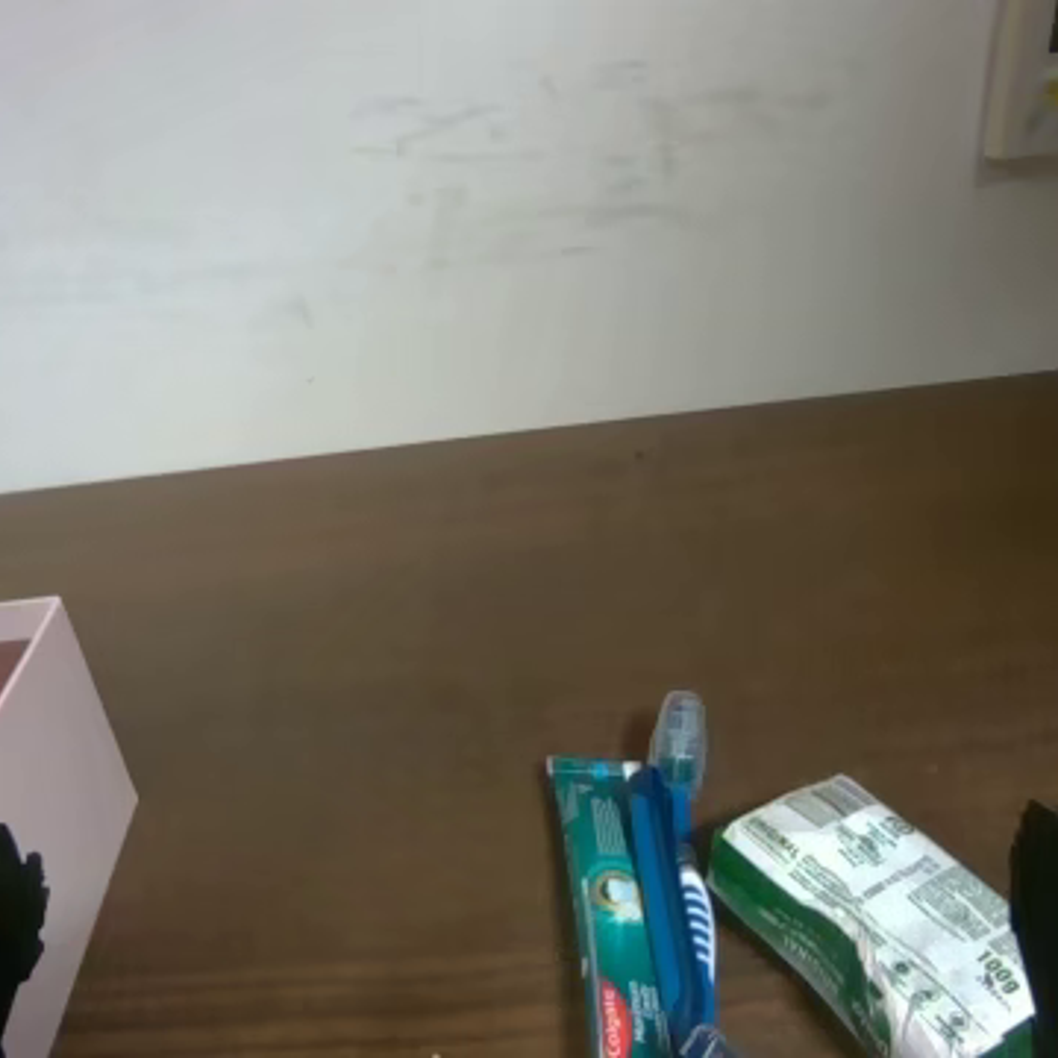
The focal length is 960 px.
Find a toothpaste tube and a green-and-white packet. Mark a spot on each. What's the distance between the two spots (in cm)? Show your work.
Toothpaste tube: at (592, 780), depth ≈ 32.8 cm
Green-and-white packet: at (839, 883), depth ≈ 25.7 cm
Gap in the image plane ≈ 6.0 cm
Depth gap = 32.8 - 25.7 = 7.1 cm
Distance = sqrt(gap in the image plane^2 + depth gap^2) = sqrt(6.0^2 + 7.1^2) = 9.3 cm
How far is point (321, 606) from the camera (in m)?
0.469
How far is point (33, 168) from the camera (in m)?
0.536
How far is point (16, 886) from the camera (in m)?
0.092
